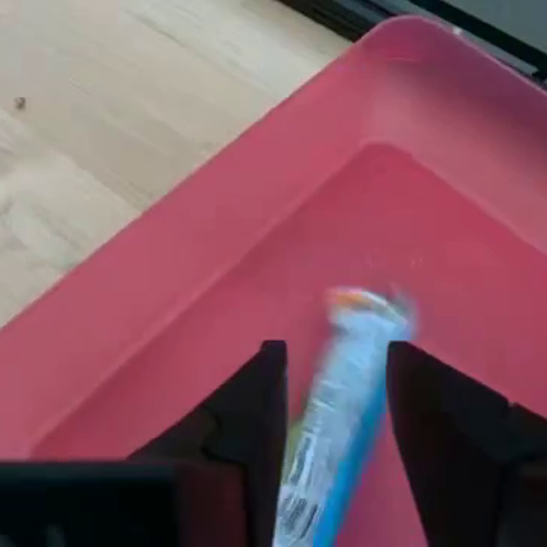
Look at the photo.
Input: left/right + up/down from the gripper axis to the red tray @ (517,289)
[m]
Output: Go 0.097 m to the right and 0.032 m down.
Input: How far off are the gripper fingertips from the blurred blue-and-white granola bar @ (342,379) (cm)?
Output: My estimate: 7.3 cm.
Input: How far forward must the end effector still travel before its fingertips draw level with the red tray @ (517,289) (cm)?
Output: Still 12.0 cm.
